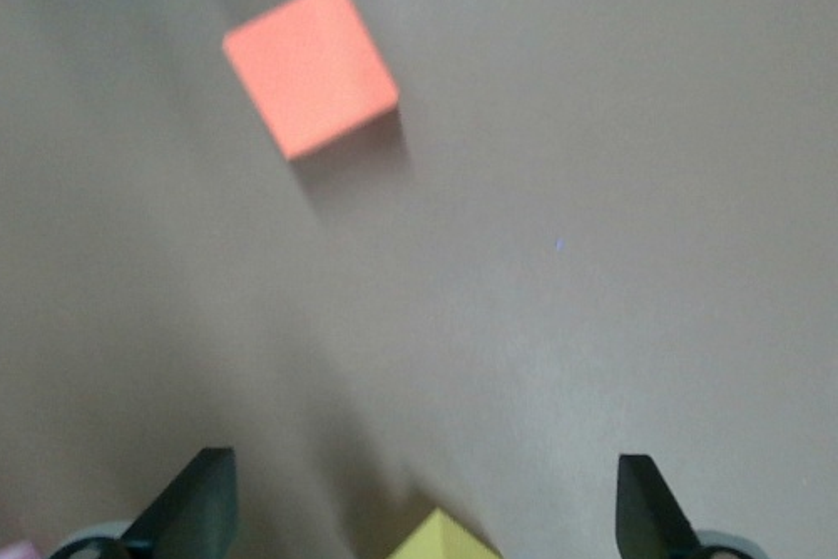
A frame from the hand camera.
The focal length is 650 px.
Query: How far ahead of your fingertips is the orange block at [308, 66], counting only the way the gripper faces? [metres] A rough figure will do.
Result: 0.14 m
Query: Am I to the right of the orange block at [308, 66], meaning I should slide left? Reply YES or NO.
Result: YES
